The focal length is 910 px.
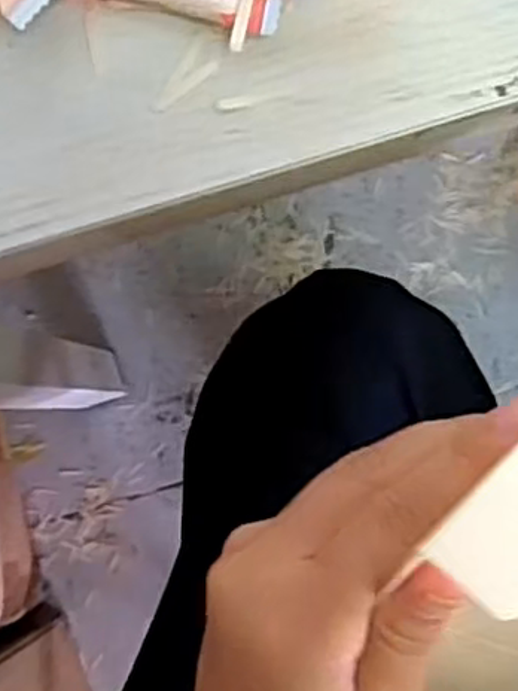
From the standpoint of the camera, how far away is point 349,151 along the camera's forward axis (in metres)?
0.247

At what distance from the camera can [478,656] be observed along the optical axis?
0.737 feet

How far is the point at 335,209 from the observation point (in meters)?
0.982

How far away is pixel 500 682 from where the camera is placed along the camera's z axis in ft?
0.753

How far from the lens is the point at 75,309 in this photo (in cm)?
98.6

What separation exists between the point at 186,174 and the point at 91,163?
0.089ft

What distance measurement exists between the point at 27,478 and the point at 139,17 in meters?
0.780

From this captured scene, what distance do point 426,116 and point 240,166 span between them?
0.170 ft

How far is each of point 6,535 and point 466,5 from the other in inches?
28.75

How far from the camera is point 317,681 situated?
0.681 feet

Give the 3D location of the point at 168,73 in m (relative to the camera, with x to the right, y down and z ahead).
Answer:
(-0.025, -0.075, 0.250)

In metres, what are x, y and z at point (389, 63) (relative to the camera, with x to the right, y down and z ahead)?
(0.035, -0.076, 0.245)

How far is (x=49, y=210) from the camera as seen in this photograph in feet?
0.826

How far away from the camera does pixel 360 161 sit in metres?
0.251

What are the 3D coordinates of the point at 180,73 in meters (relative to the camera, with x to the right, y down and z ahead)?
(-0.022, -0.075, 0.250)

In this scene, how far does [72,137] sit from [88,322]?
74.3cm

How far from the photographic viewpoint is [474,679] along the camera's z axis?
229 millimetres

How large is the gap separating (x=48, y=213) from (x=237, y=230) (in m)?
0.733
